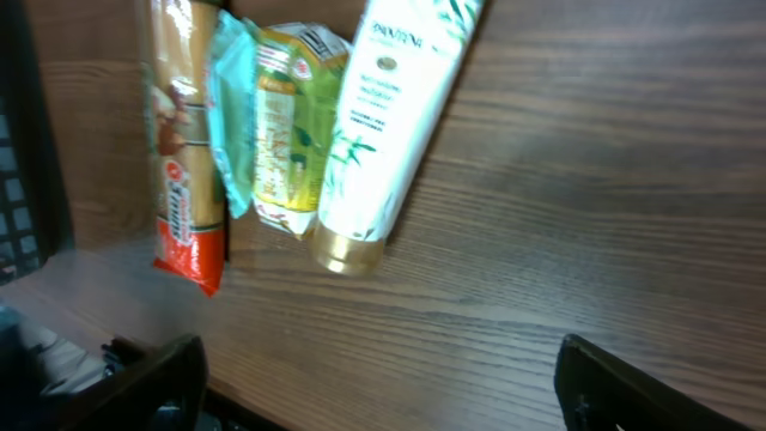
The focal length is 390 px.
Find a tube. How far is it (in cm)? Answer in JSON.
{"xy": [413, 31], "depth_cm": 20.8}
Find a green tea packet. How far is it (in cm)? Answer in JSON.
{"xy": [232, 72], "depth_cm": 25.4}
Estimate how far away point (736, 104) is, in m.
0.17
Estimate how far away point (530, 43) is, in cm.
20.7
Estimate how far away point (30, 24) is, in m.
0.44
